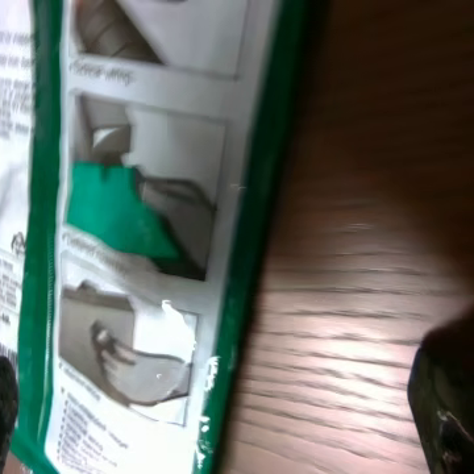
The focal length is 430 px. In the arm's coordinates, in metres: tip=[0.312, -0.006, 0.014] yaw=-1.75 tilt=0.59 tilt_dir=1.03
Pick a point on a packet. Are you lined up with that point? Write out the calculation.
Packet: at (149, 156)
Going straight down, the gripper lands at: (258, 342)
Error right in the image ≈ -0.025 m
Error up in the image ≈ 0.050 m
Image right, in the arm's axes = (cos(yaw), sin(yaw)) = (cos(-1.75), sin(-1.75)) = (-0.178, -0.984)
Image up, in the arm's axes = (-sin(yaw), cos(yaw)) = (0.984, -0.178)
Move = error right × image right + error up × image up = -0.025 × (-0.178, -0.984) + 0.050 × (0.984, -0.178) = (0.054, 0.016) m
Target = tip + move = (0.312, -0.006) + (0.054, 0.016) = (0.366, 0.010) m
Length of the move = √(0.054² + 0.016²) = 0.056 m
Lined up (within 0.02 m)? 0.056 ≥ 0.02, so no
